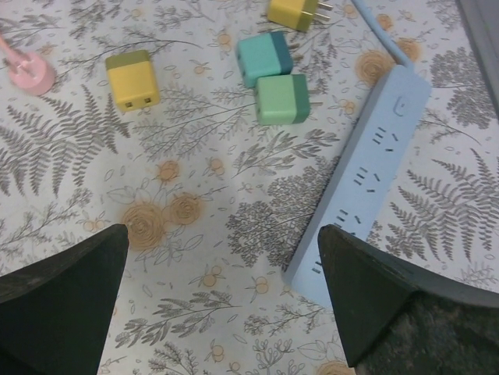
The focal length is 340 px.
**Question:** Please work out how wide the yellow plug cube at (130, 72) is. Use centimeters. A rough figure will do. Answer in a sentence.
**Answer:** In reality, the yellow plug cube at (130, 72) is 4 cm wide.

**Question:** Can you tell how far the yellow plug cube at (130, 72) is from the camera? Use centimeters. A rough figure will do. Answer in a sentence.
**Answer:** The range from the camera to the yellow plug cube at (130, 72) is 30 cm.

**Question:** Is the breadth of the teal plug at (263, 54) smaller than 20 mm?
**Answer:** no

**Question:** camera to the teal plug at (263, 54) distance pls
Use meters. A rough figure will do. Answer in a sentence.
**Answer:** The teal plug at (263, 54) appears at a camera distance of 0.31 m.

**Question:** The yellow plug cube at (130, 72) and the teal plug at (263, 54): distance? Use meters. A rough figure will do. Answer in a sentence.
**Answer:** The vector from the yellow plug cube at (130, 72) to the teal plug at (263, 54) has a length of 0.12 m.

